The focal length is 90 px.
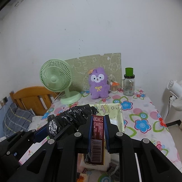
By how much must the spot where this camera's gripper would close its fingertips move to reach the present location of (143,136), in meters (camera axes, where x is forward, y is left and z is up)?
(0.138, -0.197, -0.137)

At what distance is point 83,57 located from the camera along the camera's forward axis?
616mm

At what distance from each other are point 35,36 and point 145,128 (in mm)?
1034

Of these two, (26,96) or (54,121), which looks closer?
(54,121)

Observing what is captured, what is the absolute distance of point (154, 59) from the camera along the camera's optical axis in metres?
0.519

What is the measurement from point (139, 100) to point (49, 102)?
32.25 inches

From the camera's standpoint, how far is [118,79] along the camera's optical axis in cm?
65.4

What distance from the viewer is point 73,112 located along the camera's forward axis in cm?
14.9

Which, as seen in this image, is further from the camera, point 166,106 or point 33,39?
point 166,106

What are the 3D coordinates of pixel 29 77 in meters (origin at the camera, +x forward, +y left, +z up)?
(0.744, 0.651, 0.155)

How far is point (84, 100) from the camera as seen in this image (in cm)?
59.6

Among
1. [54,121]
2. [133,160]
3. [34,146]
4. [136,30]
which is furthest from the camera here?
[136,30]

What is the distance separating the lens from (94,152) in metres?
0.084

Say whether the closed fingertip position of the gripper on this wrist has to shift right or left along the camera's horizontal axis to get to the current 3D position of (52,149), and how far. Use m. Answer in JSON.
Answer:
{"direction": "left", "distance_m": 0.044}

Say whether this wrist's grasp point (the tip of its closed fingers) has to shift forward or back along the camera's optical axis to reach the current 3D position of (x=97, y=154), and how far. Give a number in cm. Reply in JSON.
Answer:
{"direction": "back", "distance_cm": 4.4}

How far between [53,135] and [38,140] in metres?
0.028

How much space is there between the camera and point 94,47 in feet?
1.870

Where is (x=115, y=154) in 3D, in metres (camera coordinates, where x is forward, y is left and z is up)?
(0.230, -0.081, -0.219)

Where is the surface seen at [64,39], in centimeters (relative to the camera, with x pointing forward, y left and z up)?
(55.9, 20.9, 40.1)

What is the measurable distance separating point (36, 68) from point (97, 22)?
65.5 centimetres

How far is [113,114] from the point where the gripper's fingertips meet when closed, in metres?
0.256

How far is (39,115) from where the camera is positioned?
945 mm

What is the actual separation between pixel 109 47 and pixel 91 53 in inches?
5.41

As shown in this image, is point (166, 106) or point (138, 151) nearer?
point (138, 151)

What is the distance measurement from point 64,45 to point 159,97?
97.5cm

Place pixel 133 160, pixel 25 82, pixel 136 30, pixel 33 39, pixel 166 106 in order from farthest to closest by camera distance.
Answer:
pixel 25 82
pixel 166 106
pixel 33 39
pixel 136 30
pixel 133 160

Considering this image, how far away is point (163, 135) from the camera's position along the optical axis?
0.227 metres
